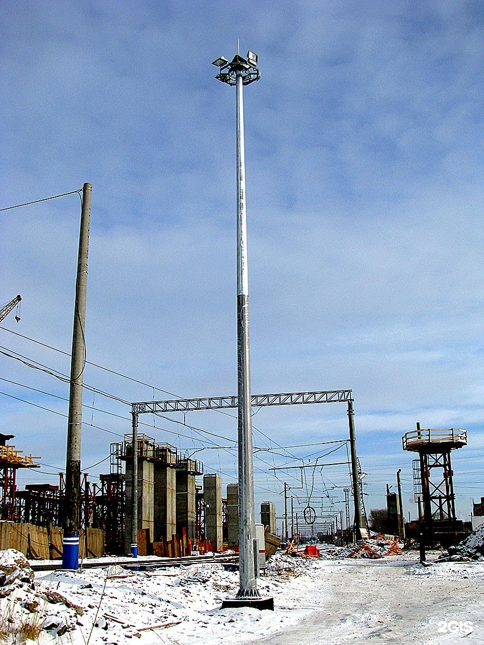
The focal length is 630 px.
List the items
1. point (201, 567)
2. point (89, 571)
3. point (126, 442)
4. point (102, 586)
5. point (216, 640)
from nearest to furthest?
point (216, 640), point (102, 586), point (89, 571), point (201, 567), point (126, 442)

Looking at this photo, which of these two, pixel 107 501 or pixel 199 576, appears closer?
pixel 199 576

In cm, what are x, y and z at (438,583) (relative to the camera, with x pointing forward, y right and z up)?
(2042, 637, -849)

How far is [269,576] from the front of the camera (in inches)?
886

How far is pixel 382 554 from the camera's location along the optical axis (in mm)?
41156

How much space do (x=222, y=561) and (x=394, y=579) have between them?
22.0ft

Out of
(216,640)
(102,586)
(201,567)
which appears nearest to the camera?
(216,640)

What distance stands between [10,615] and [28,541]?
62.1 ft

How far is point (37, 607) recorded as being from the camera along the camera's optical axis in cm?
970

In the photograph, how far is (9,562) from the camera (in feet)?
35.8

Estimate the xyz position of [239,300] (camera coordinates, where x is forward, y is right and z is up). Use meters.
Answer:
(15.60, -0.06, 0.54)

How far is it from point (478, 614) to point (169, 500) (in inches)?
1406

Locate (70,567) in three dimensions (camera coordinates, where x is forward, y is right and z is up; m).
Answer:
(14.92, -4.06, -5.82)

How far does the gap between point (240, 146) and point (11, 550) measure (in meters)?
11.0

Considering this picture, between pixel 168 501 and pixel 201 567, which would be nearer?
pixel 201 567

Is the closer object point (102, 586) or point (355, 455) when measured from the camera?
point (102, 586)

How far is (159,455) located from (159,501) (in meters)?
3.38

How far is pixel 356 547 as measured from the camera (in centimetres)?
4353

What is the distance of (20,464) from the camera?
4619 cm

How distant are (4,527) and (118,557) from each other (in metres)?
8.08

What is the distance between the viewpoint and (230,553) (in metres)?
34.1

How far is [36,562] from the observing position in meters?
23.7

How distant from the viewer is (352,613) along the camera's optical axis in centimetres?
1337
